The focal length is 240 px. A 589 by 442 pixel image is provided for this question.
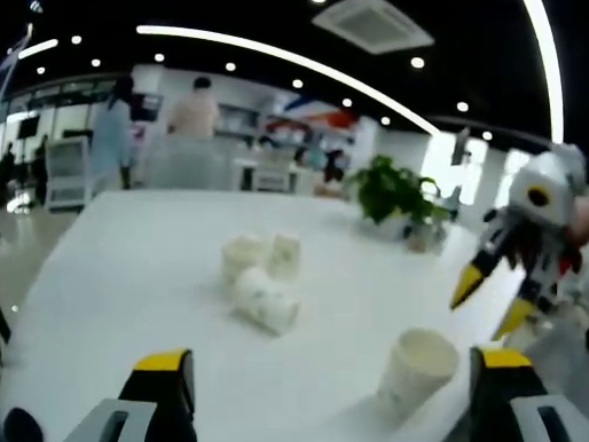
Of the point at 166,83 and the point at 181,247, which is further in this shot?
the point at 166,83

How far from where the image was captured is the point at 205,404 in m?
0.18

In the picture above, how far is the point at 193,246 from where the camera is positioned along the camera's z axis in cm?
53.1

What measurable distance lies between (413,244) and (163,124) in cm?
497.1

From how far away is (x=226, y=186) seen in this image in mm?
1190

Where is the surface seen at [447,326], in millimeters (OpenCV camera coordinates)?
(292, 201, 370)

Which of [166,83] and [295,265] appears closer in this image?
[295,265]

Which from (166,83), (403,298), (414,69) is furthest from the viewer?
(166,83)

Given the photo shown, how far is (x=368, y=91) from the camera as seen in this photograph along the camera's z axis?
12.962 feet

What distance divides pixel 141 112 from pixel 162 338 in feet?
9.86

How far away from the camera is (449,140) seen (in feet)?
16.07

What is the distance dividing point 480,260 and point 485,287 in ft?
2.00

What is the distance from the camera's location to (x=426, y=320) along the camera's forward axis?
1.284 feet

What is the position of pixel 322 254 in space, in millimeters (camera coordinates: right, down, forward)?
(73, 88, 627)

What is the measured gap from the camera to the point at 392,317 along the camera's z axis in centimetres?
38.9

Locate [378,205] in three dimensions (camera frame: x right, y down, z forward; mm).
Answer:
(297, -58, 831)

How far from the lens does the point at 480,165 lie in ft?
14.05

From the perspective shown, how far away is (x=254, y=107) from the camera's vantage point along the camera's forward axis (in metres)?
4.96

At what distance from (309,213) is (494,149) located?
5.51 m

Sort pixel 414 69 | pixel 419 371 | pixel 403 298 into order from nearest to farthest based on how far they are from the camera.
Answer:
pixel 419 371
pixel 403 298
pixel 414 69

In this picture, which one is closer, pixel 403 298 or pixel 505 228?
pixel 505 228

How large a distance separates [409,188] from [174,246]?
2.411 feet

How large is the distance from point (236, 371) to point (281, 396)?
6.0 cm
